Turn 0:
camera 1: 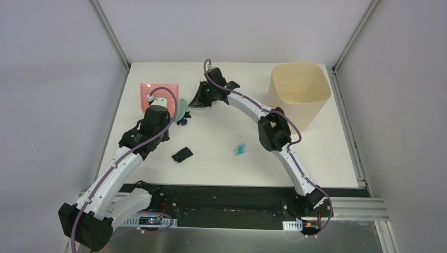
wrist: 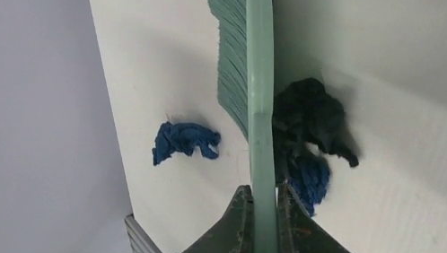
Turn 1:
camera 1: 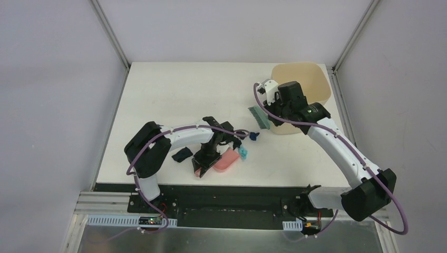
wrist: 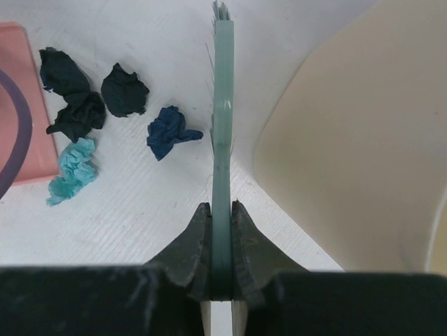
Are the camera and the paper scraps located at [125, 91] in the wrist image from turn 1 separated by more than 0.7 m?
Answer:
No.
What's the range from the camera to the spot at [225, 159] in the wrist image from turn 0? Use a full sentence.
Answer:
The spot at [225, 159] in the wrist image from turn 0 lies at roughly 0.315 m from the camera.
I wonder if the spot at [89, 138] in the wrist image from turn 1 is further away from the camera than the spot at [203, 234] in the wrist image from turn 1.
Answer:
Yes.
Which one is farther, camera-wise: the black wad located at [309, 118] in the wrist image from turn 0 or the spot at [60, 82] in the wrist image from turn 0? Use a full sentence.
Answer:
Comparing the spot at [60, 82] in the wrist image from turn 0 and the black wad located at [309, 118] in the wrist image from turn 0, the more distant object is the spot at [60, 82] in the wrist image from turn 0.
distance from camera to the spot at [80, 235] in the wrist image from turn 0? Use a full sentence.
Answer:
Looking through the camera, the spot at [80, 235] in the wrist image from turn 0 is about 0.640 m away.
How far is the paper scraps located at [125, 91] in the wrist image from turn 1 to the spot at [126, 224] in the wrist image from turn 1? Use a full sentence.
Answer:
Between the paper scraps located at [125, 91] in the wrist image from turn 1 and the spot at [126, 224] in the wrist image from turn 1, the distance is 0.135 m.
